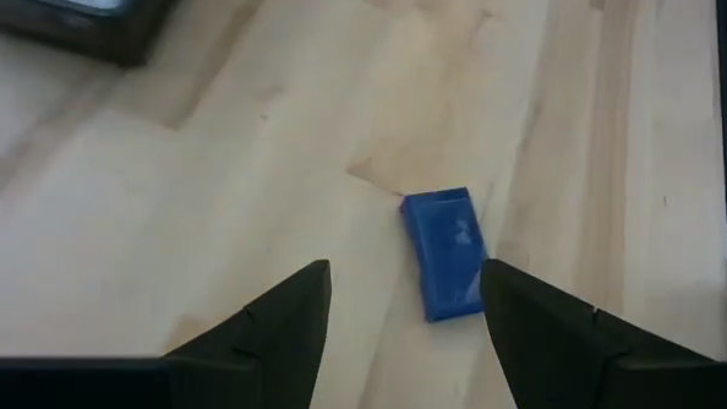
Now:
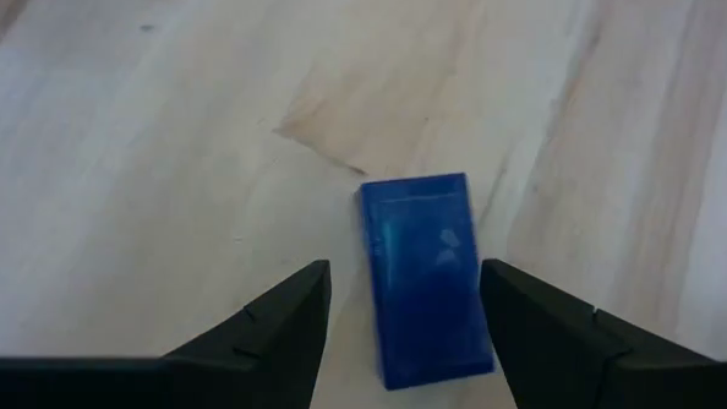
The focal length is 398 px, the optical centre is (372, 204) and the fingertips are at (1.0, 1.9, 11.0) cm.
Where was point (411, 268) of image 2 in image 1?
[441, 247]
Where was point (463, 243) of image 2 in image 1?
[472, 230]
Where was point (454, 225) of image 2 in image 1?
[465, 219]
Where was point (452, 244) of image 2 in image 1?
[465, 229]
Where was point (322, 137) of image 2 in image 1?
[375, 174]
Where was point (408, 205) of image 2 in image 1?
[434, 207]
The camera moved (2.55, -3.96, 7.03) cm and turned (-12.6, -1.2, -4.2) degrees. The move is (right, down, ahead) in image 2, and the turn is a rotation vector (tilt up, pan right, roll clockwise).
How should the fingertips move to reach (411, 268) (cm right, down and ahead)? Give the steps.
Same point in image 1: (441, 247)
Lens distortion: small
Without the rotation = (441, 247) rotated by (12.6, 1.2, 4.2) degrees = (449, 164)
Parallax in y = 164 - 268 = -104 px
Pixels from centre = 164 - 204 = -40 px
Depth = (focal length * move down - pixels from centre * move ahead) / parallax = (398 * (-3.96) - (-40) * 7.03) / (-104) = (-1576.08 - (-281.2)) / (-104) = -1294.88 / (-104) = 12.5 cm
Right of the camera = (x - centre x) * depth / focal length = (411 - 372) * 12.5 / 398 = 1.2 cm
Down from the camera = (y - centre y) * depth / focal length = (268 - 204) * 12.5 / 398 = 2.0 cm
From the fingertips = (right, down, depth) - fingertips = (1.2, 2.0, 12.5) - (1.0, 1.9, 11.0) = (0.2, 0.1, 1.5) cm
If I closed now, would that point be between the fingertips? maybe
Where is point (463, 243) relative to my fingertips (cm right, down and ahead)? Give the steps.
Same point in image 1: (472, 230)
Lens distortion: small
Without the rotation = (472, 230) rotated by (12.6, 1.2, 4.2) degrees = (483, 150)
Parallax in y = 150 - 243 = -93 px
Pixels from centre = 150 - 204 = -54 px
Depth = (focal length * move down - pixels from centre * move ahead) / parallax = (398 * (-3.96) - (-54) * 7.03) / (-93) = (-1576.08 - (-379.62)) / (-93) = -1196.46 / (-93) = 12.9 cm
Right of the camera = (x - centre x) * depth / focal length = (463 - 372) * 12.9 / 398 = 2.9 cm
Down from the camera = (y - centre y) * depth / focal length = (243 - 204) * 12.9 / 398 = 1.3 cm
From the fingertips = (right, down, depth) - fingertips = (2.9, 1.3, 12.9) - (1.0, 1.9, 11.0) = (1.9, -0.6, 1.9) cm
If I closed now, would that point be between the fingertips? no
